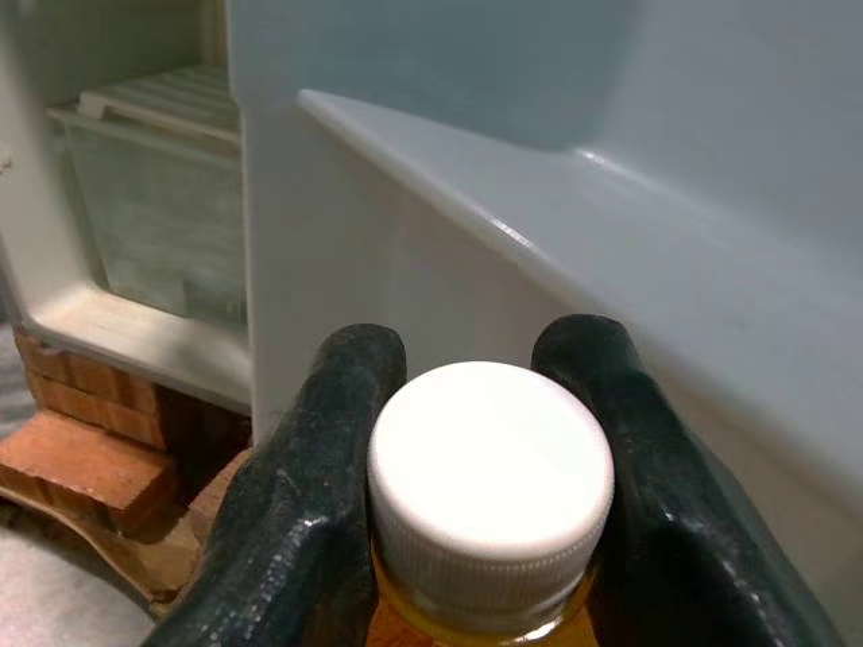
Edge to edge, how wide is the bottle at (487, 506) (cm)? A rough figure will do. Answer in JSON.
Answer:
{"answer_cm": 3}
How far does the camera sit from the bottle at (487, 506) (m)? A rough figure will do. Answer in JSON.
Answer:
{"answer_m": 0.06}
